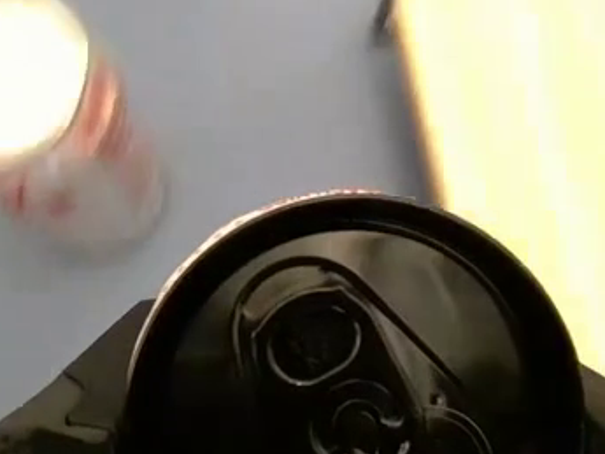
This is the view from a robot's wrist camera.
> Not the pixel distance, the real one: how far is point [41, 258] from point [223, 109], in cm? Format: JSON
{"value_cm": 12.0}
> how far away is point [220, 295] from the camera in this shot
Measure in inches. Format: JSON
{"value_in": 2.7}
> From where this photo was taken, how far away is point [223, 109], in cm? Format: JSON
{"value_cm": 30.2}
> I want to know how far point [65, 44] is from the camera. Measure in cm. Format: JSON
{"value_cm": 17.7}
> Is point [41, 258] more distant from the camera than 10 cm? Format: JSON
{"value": true}
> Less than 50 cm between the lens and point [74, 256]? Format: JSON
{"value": true}
